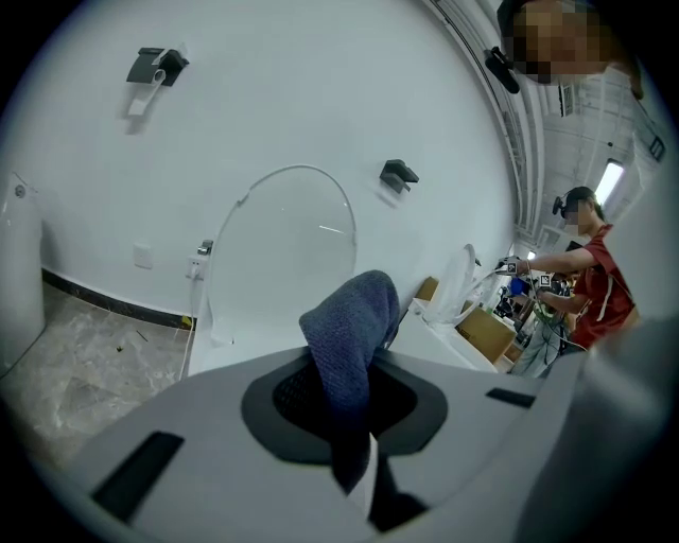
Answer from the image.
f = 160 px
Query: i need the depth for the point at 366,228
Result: roughly 79.3 centimeters
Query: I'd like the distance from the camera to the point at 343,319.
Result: roughly 8.0 centimeters
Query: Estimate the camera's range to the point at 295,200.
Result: roughly 33.0 centimeters
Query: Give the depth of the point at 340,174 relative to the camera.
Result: roughly 61.5 centimeters
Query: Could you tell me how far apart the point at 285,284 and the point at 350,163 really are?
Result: roughly 57.5 centimeters
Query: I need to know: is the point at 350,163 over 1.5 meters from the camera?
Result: no
